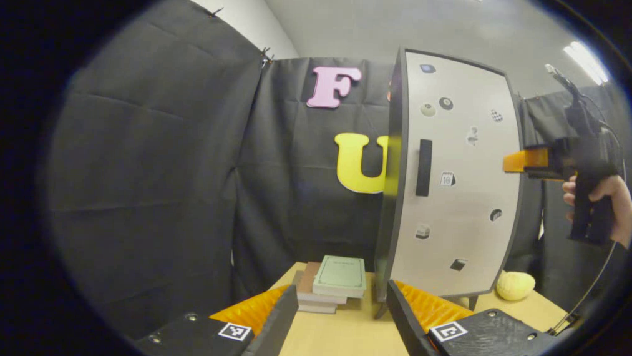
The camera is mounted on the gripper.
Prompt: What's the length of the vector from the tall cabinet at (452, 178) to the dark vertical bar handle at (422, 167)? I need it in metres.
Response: Approx. 0.096 m.

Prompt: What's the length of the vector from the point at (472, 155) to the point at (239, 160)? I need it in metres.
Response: Approx. 1.078 m.

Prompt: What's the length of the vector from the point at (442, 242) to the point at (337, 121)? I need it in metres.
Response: Approx. 0.865 m.

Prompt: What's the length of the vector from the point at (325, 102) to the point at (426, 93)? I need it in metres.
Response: Approx. 0.732 m.

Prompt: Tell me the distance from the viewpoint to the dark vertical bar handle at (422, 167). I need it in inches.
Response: Approx. 17.5 in.

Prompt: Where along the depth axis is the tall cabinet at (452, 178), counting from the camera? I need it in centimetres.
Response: Approx. 43.3 cm.

